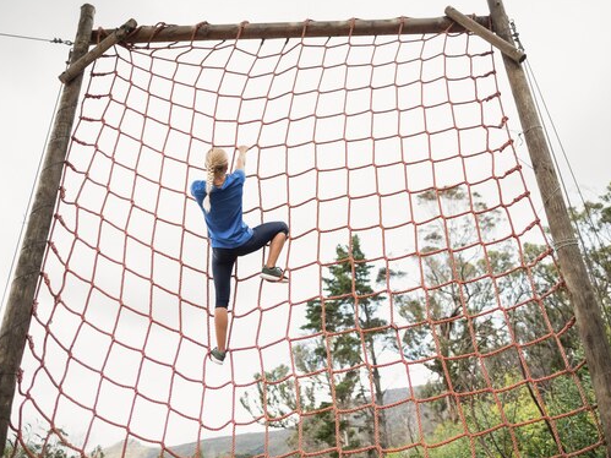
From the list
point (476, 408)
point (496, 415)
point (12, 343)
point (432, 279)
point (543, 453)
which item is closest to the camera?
point (12, 343)

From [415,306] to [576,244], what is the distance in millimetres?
13165

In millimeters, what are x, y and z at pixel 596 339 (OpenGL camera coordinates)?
(1141, -434, -1706)

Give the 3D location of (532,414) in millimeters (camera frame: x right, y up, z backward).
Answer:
(2926, -2398, -5636)

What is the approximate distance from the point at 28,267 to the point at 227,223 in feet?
3.26

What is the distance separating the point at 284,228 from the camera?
2.67 metres

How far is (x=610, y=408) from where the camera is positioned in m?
1.61

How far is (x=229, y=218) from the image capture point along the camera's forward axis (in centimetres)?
254

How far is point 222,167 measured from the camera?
8.12 feet

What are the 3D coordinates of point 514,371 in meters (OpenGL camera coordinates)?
(5.11, -3.49, -10.66)

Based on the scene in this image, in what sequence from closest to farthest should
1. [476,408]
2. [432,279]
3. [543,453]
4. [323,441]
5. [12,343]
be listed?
1. [12,343]
2. [543,453]
3. [476,408]
4. [432,279]
5. [323,441]

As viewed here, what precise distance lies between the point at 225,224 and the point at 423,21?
176 cm

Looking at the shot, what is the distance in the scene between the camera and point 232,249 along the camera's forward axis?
2531 mm

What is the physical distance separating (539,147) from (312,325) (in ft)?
49.0

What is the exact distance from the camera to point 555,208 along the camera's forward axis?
1960 mm

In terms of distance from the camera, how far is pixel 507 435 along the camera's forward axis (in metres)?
4.31

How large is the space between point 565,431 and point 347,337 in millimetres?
12078

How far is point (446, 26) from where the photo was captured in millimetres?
2694

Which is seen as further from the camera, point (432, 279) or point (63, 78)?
point (432, 279)

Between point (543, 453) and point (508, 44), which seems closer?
point (508, 44)

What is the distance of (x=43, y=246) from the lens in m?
2.03

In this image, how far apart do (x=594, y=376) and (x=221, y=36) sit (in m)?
2.70
